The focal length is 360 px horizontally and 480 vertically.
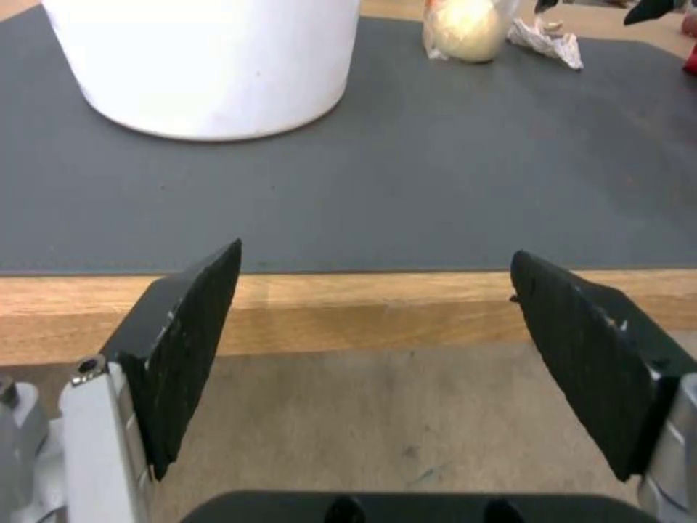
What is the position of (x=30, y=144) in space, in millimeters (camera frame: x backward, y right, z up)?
(-192, -173, 49)

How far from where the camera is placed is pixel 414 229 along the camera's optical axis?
0.175 meters

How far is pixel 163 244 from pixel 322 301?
72mm

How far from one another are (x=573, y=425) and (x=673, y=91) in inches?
33.83

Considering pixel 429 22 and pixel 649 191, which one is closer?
pixel 649 191

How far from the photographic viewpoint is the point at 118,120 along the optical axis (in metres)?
0.204

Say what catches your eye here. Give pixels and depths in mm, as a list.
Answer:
- bowl [210,66]: 180 mm

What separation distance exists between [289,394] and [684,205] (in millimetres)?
916

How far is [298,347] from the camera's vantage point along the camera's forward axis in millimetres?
151

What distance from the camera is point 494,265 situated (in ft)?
0.539

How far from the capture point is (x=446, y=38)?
35.3 centimetres

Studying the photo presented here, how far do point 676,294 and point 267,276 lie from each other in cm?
19.2

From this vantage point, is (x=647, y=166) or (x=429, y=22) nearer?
(x=647, y=166)

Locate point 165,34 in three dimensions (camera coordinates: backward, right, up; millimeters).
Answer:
(-169, -87, 83)

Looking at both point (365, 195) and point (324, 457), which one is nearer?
point (365, 195)

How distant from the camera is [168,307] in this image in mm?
87

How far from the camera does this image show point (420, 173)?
21.1 centimetres

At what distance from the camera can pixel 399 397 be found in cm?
101.7
